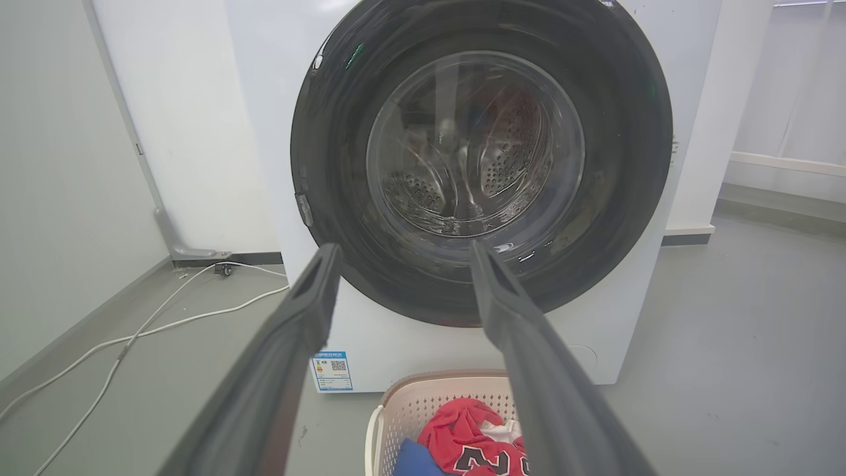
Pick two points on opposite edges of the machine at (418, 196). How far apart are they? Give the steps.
True span ≈ 59.5 cm
Edges: (269, 196), (673, 196)
Apparent span = 673 - 269 = 404 px
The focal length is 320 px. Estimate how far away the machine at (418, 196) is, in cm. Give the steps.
Distance from the camera = focal length × true span / apparent span = 320 × 59.5 / 404 = 47.1 cm
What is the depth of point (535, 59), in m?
0.384
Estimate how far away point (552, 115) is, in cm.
43.8
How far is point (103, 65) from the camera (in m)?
0.900
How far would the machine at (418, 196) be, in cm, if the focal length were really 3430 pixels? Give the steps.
Distance from the camera = focal length × true span / apparent span = 3430 × 59.5 / 404 = 505.2 cm
